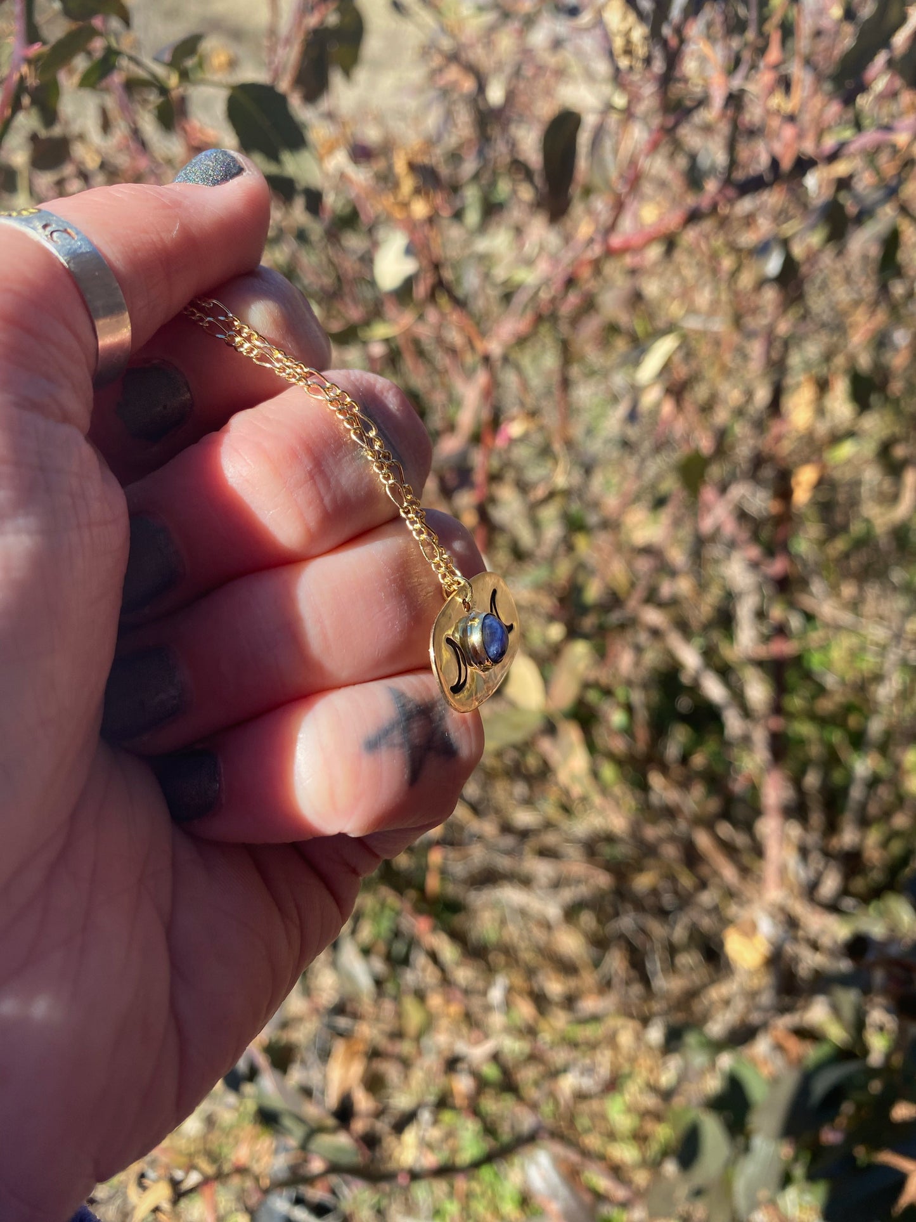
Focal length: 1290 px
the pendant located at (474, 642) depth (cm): 15
